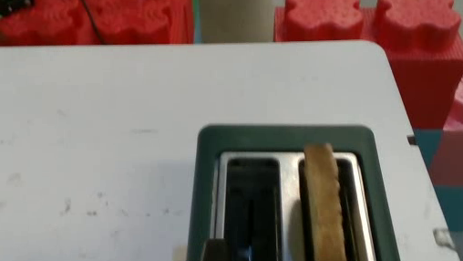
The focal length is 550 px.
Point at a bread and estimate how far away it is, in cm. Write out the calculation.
Location: (322, 175)
Opposite edges: (313, 242), (343, 240)
Size in pixels = √((343 - 313)² + (242 - 240)²) = 30 px
Actual size ≈ 1.6 cm
Depth = focal length × actual size / size in pixels = 550 × 1.6 / 30 = 29.3 cm
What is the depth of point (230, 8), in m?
2.064
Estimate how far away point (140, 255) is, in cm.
52.3
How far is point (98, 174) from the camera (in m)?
0.594
